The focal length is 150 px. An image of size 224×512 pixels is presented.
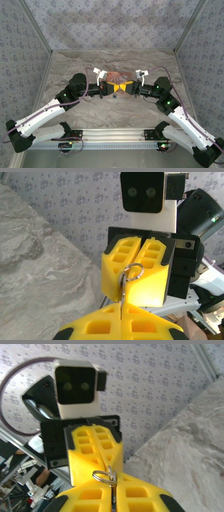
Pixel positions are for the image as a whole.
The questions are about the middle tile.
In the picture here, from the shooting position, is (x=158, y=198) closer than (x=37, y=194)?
Yes

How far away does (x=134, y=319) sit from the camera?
70mm

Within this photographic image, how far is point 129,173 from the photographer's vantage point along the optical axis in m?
0.138

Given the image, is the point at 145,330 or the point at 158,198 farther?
the point at 158,198

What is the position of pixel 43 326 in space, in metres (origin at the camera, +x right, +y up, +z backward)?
(-0.179, -0.184, -0.406)

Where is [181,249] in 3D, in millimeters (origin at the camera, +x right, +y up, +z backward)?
(73, 7, -158)

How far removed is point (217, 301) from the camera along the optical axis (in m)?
0.400

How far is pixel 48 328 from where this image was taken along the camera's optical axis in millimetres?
411

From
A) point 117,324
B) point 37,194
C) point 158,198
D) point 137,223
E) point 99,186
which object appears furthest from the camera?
point 37,194

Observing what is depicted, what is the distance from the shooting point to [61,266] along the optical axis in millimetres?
586

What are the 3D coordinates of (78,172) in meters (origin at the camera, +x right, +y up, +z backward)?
(-0.140, 0.351, -0.645)

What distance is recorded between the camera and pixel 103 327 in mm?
72

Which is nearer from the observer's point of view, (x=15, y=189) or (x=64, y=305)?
(x=64, y=305)

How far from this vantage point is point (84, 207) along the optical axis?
27.48 inches

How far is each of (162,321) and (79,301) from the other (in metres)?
0.503

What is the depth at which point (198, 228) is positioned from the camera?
0.202m

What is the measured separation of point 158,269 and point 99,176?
2.064ft

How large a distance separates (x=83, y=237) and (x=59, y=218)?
0.471 ft

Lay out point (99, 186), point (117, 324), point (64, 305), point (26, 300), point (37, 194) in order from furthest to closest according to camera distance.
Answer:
point (37, 194) → point (99, 186) → point (64, 305) → point (26, 300) → point (117, 324)

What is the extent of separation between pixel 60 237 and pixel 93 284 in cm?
25.8

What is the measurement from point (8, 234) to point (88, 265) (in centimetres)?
31.9

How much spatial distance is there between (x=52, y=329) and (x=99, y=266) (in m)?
0.414

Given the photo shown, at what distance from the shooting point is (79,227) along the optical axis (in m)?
0.743
